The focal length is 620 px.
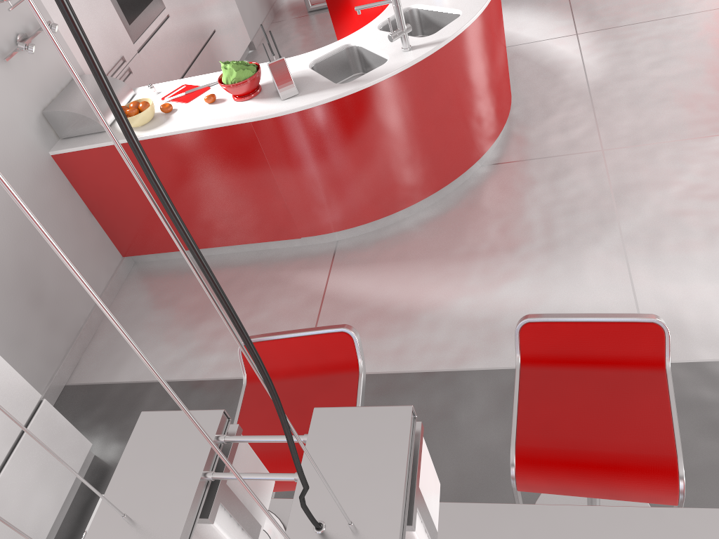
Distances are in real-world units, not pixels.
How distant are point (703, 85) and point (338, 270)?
2.47 metres

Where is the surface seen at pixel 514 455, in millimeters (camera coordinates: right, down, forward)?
(396, 477, 1592)

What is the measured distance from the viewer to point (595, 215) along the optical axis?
3.19 meters

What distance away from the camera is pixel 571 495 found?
1.56 m

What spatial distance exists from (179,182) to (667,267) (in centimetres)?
249

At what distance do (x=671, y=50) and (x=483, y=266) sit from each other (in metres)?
2.25

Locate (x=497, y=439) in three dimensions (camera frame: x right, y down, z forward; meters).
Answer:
(0.54, 0.67, 2.44)

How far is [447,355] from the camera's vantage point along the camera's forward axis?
110 inches

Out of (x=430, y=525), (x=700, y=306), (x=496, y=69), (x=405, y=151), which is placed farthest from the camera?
(x=496, y=69)

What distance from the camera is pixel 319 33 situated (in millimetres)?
5917

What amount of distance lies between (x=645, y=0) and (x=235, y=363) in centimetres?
406

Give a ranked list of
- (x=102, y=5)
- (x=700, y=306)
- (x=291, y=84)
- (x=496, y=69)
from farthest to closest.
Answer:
(x=102, y=5) > (x=496, y=69) > (x=291, y=84) > (x=700, y=306)

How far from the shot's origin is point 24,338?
10.2 feet

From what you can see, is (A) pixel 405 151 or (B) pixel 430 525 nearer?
(B) pixel 430 525

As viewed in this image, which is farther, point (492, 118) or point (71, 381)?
point (492, 118)

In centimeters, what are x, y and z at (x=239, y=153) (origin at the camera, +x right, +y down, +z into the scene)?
(-61, -59, 319)

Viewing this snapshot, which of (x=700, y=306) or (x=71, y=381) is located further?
(x=71, y=381)

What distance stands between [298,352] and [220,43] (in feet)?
13.8

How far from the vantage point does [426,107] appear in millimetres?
3192

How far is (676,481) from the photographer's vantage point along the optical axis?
4.79 feet

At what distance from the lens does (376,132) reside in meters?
3.14

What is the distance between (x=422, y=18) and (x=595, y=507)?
9.87 ft

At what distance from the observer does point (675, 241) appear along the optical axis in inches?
115
